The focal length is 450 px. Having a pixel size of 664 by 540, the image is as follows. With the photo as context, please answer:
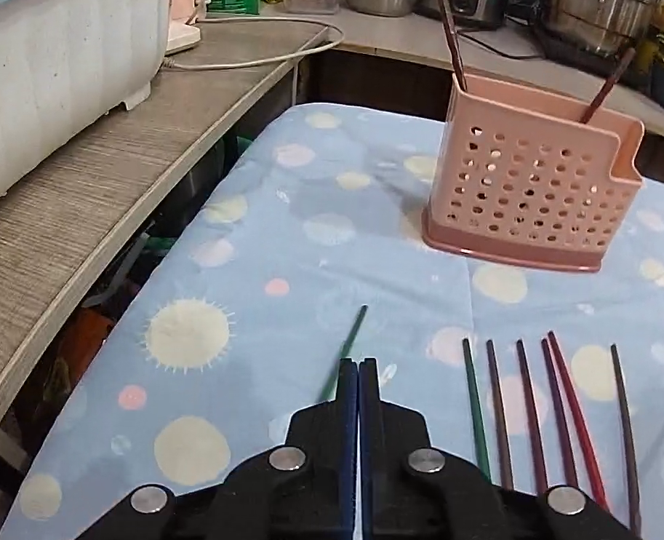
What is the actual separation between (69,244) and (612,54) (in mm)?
1079

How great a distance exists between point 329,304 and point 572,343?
0.20 m

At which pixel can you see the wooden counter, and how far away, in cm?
[15, 248], 26.8 cm

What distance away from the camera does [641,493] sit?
0.23m

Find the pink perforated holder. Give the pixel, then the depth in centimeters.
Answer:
(532, 197), 34.1 centimeters

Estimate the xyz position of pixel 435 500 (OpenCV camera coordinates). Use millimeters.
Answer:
(18, 41, 70)

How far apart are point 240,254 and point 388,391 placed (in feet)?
0.56

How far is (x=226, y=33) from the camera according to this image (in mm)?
643

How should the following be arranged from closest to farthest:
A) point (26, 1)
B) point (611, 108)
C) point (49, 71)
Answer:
point (26, 1) < point (49, 71) < point (611, 108)

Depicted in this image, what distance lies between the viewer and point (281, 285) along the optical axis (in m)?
0.35

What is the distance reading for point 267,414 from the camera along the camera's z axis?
10.76 inches

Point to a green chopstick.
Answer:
(348, 346)

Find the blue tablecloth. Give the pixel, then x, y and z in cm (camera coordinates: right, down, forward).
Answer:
(284,292), at (-3.7, 1.7, 34.7)

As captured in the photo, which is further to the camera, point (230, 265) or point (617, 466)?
point (230, 265)

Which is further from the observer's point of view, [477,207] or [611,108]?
[611,108]

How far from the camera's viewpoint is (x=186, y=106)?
1.425 ft

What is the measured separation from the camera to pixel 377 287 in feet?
1.17

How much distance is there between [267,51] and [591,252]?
1.623 feet

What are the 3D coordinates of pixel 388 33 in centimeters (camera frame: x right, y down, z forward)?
(10.9, -47.2, 80.0)

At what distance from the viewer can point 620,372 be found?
11.87 inches

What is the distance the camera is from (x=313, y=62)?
0.87 metres
